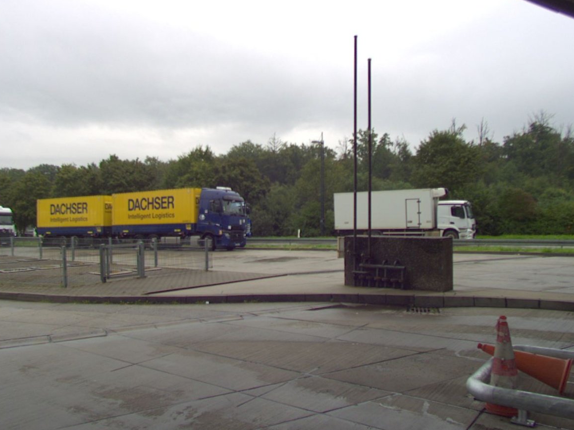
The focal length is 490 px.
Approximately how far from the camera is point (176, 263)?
43.8ft

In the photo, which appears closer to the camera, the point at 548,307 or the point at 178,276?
the point at 548,307

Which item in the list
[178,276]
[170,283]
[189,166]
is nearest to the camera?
[170,283]

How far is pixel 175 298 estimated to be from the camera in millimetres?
9310

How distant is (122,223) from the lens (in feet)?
113

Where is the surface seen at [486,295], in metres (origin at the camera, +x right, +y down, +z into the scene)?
(3.58, 1.42, 9.25)

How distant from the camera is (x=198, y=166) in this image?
53739 mm

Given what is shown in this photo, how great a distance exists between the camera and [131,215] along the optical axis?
34.0 metres

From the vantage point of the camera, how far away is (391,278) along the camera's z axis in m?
10.3

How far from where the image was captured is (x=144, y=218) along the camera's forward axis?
109 ft

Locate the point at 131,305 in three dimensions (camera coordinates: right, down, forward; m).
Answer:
(-3.03, 1.70, 9.40)

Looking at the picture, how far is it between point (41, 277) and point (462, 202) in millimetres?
29594

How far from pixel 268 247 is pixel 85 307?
24339mm

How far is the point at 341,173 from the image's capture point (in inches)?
1962

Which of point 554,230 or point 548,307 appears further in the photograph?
point 554,230

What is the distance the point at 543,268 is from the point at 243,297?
39.3 feet

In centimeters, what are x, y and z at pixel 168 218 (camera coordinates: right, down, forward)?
(-787, 22, 3228)

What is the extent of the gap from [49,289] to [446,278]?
8.42 m

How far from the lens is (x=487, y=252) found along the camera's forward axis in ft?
82.3

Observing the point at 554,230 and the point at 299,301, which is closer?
the point at 299,301

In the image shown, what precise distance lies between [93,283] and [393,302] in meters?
6.88

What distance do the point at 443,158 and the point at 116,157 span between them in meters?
41.3

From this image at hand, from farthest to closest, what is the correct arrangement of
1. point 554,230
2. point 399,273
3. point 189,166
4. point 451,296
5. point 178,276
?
point 189,166
point 554,230
point 178,276
point 399,273
point 451,296
